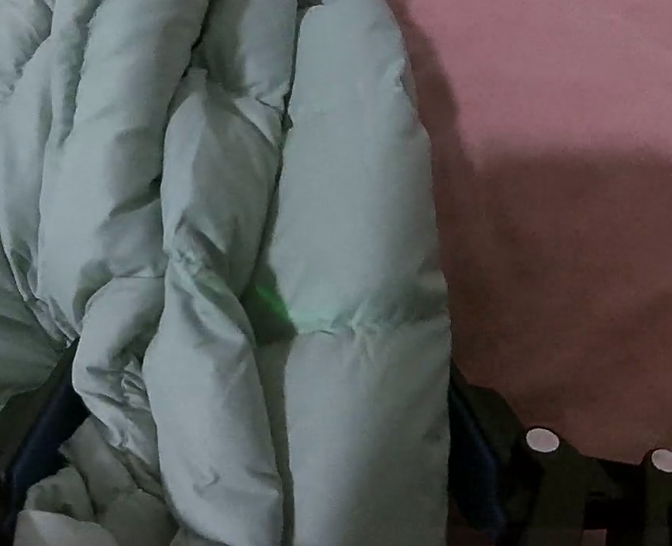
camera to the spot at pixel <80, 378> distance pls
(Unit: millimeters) 78 mm.
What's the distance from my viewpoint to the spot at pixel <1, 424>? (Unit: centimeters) 6.7 cm.
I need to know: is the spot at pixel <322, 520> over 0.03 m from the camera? Yes.
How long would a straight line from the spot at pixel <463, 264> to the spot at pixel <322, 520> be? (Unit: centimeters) 7.5 cm.
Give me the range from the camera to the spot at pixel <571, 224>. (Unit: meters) 0.120 m.
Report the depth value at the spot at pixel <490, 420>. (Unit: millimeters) 84 mm.
